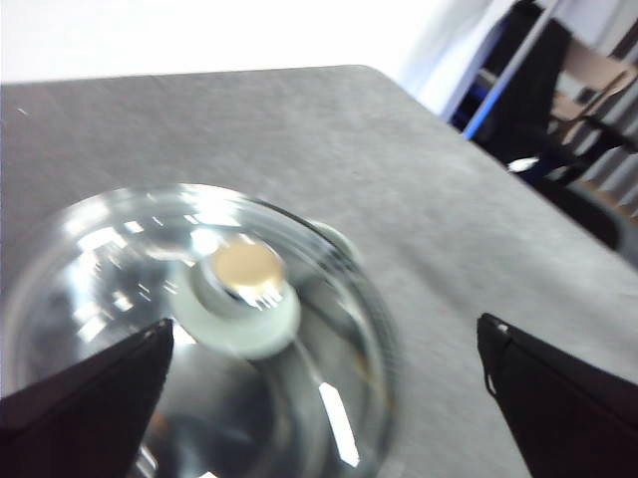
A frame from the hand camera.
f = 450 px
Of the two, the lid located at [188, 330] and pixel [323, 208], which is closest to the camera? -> The lid located at [188, 330]
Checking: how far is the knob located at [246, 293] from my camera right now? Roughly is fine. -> 233 mm
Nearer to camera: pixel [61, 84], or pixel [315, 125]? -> Pixel [61, 84]
